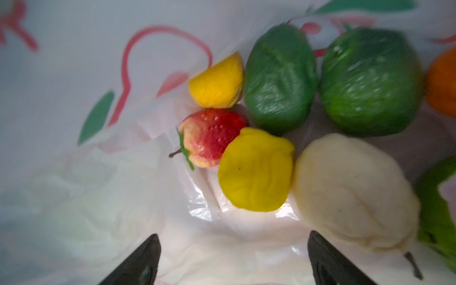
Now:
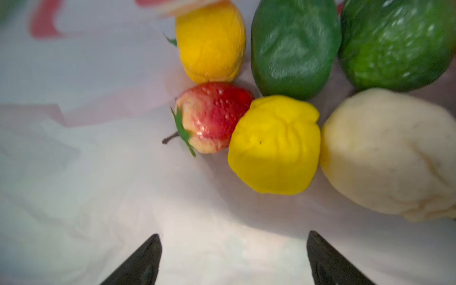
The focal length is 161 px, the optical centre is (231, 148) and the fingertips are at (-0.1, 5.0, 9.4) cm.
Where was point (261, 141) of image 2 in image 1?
[240, 168]
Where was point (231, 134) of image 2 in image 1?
[222, 154]
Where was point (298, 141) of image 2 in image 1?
[268, 171]
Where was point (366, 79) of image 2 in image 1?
[339, 123]
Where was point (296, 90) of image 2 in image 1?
[275, 124]
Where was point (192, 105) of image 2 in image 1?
[191, 130]
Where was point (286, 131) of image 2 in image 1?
[260, 161]
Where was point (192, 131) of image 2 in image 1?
[190, 151]
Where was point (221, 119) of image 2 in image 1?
[213, 142]
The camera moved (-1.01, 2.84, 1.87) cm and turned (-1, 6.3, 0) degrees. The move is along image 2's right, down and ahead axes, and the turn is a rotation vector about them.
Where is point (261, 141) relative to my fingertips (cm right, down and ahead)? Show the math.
Match in image 1: (240, 168)
Lens distortion: small, but non-square pixels can throw off triangulation
Depth: about 10.2 cm
Right of the camera = (x - centre x) * depth / focal length = (261 - 231) * 10.2 / 161 = 1.9 cm
Down from the camera = (y - centre y) * depth / focal length = (141 - 148) * 10.2 / 161 = -0.4 cm
From the fingertips = (right, down, depth) - fingertips = (1.9, -0.4, 10.2) - (-0.1, 5.0, 9.4) = (2.0, -5.4, 0.8) cm
Would closing now pinch that exact spot? no
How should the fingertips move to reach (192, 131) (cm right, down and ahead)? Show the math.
Match in image 1: (190, 151)
Lens distortion: small, but non-square pixels can throw off triangulation
Depth: about 13.2 cm
Right of the camera = (x - centre x) * depth / focal length = (192 - 231) * 13.2 / 161 = -3.2 cm
Down from the camera = (y - centre y) * depth / focal length = (131 - 148) * 13.2 / 161 = -1.4 cm
From the fingertips = (right, down, depth) - fingertips = (-3.2, -1.4, 13.2) - (-0.1, 5.0, 9.4) = (-3.1, -6.4, 3.8) cm
Would closing now pinch that exact spot? no
